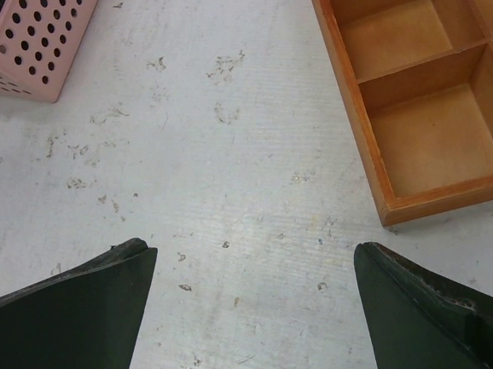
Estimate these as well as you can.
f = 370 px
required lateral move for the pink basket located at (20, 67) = left
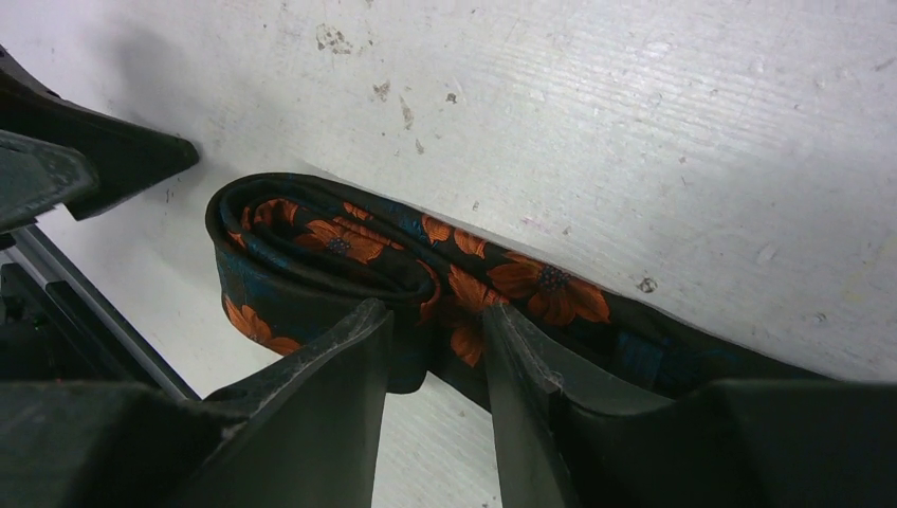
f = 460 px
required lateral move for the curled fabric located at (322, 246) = left
